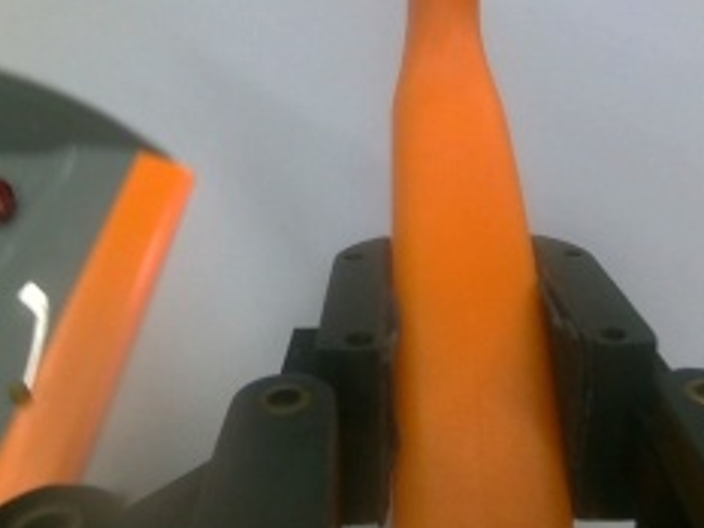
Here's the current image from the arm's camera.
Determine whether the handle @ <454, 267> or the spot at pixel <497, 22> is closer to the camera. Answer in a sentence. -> In the comparison between the handle @ <454, 267> and the spot at pixel <497, 22>, the closer to the camera is the handle @ <454, 267>.
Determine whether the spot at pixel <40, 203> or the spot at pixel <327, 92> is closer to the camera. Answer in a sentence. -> In the comparison between the spot at pixel <40, 203> and the spot at pixel <327, 92>, the closer to the camera is the spot at pixel <40, 203>.
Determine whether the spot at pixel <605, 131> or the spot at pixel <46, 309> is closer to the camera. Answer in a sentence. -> In the comparison between the spot at pixel <605, 131> and the spot at pixel <46, 309>, the closer to the camera is the spot at pixel <46, 309>.
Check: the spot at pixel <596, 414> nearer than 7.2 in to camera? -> yes
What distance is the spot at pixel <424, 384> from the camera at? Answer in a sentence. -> From where the picture was taken, the spot at pixel <424, 384> is about 3 in away.
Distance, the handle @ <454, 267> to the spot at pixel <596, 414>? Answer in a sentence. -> The spot at pixel <596, 414> lies at a distance from the handle @ <454, 267> of about 1 in.
